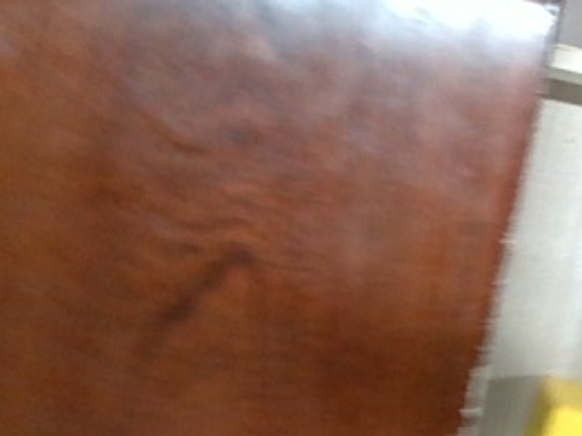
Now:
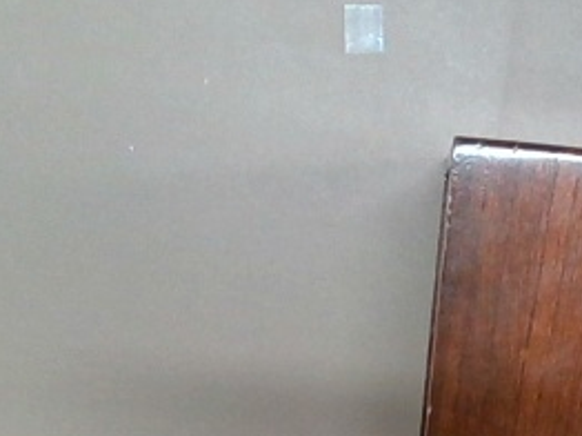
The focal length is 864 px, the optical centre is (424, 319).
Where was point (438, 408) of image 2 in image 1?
out of view
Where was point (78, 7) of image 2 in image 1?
out of view
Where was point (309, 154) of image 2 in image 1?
out of view
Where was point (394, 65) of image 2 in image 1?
out of view
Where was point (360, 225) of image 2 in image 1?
hidden
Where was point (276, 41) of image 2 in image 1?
out of view
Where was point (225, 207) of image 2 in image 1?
out of view
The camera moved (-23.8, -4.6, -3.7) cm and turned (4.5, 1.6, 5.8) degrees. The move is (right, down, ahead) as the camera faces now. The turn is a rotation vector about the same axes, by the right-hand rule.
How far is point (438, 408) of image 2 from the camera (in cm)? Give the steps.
In image 1: out of view, so can't triangulate
Depth ≈ 36.1 cm
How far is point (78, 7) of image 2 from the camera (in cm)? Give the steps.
In image 1: out of view, so can't triangulate
Depth ≈ 53.7 cm
